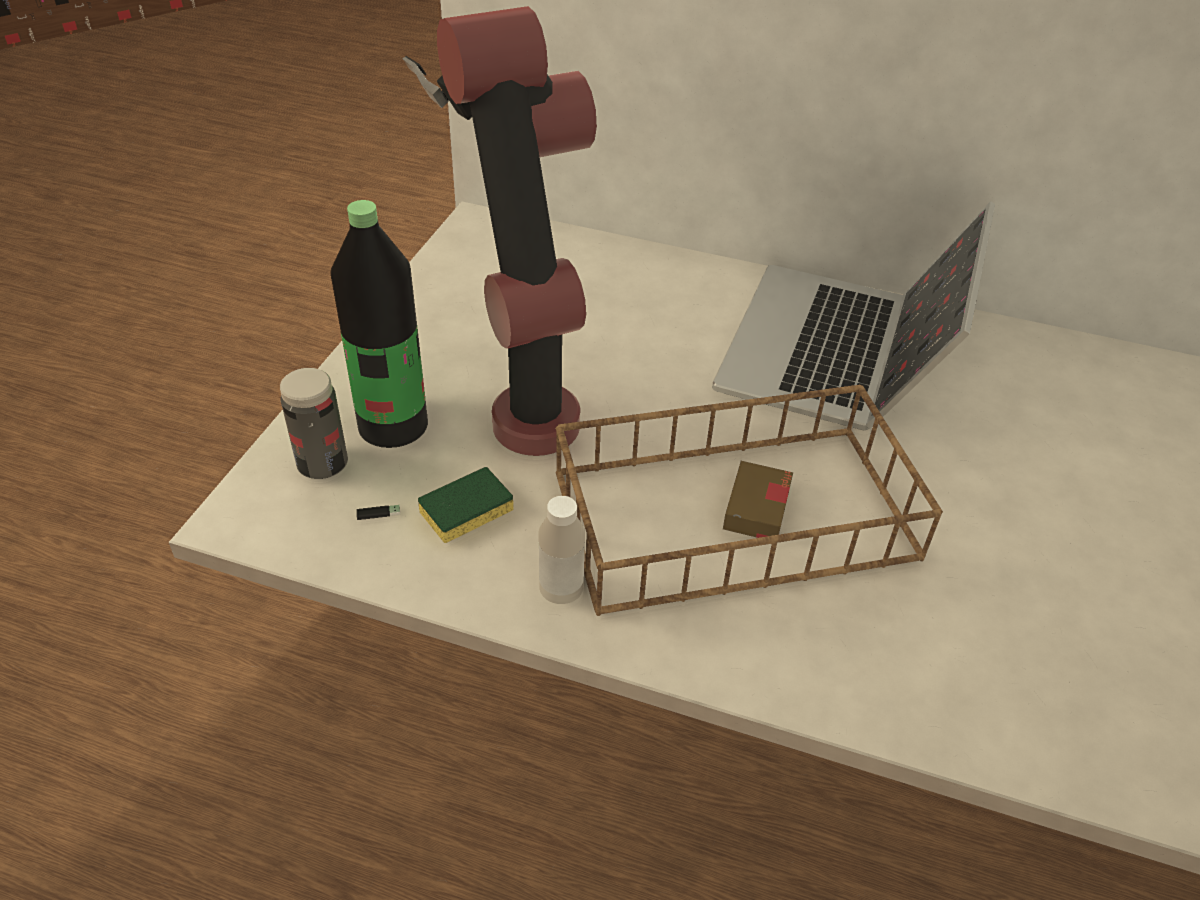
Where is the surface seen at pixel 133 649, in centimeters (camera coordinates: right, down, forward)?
(-80.9, 34.6, 178.1)

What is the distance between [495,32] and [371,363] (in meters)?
0.386

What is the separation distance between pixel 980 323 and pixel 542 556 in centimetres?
80.9

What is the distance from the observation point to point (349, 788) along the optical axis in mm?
1608

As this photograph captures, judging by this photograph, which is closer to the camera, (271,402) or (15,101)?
(271,402)

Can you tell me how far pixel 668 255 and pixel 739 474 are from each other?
0.512 m

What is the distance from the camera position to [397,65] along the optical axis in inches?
138.63

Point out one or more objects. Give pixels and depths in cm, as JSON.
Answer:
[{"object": "laptop", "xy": [853, 333], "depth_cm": 145.2}, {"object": "USB stick", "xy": [377, 512], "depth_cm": 118.5}]

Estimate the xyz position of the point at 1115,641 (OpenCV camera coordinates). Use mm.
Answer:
(550, 204, 1095)

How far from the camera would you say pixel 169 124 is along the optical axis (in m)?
3.162

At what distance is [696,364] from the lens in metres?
1.411

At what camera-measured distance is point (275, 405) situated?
2248mm

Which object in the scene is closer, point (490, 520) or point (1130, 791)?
point (1130, 791)

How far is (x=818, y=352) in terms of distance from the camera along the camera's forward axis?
141.8cm

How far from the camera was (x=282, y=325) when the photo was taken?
2.454 metres

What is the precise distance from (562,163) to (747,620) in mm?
825

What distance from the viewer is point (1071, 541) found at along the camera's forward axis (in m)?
1.197

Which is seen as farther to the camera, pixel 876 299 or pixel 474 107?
pixel 876 299
